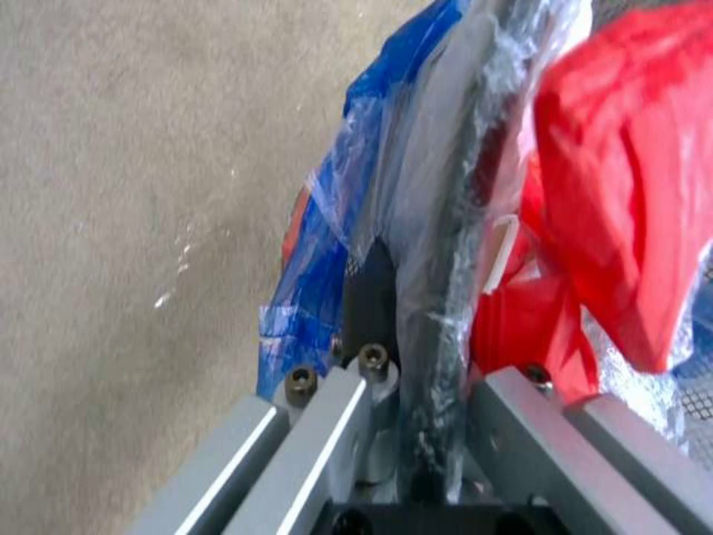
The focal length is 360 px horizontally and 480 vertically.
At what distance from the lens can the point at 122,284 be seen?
1.087ft

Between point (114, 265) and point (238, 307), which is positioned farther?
point (238, 307)

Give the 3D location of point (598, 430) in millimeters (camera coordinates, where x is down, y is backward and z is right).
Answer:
(25, -74, 50)

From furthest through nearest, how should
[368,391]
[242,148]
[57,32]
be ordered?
1. [242,148]
2. [57,32]
3. [368,391]

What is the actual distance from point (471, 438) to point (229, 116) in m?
0.365

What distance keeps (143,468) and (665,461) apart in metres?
0.402

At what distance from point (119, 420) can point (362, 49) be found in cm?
42.0

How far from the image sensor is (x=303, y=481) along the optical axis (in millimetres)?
64

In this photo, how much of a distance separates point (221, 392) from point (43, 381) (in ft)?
0.490

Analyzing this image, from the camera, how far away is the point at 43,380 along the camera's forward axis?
302 mm

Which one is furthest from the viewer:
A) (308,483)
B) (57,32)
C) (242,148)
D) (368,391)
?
(242,148)

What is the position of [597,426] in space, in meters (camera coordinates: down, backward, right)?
(0.025, -0.074, 0.050)

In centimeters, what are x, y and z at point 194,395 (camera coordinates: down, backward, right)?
(10.1, -37.1, -16.5)

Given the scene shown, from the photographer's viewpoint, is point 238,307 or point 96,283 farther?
point 238,307

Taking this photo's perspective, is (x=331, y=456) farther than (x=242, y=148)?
No

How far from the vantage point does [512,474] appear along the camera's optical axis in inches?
3.09

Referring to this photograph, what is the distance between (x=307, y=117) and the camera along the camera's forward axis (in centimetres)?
43.4

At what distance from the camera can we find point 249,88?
393 mm

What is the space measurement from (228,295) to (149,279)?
7.6 centimetres

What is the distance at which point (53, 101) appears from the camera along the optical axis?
0.299 metres

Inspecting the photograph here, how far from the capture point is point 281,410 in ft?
0.272

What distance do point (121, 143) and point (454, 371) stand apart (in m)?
0.353

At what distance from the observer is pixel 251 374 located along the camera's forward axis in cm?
40.4
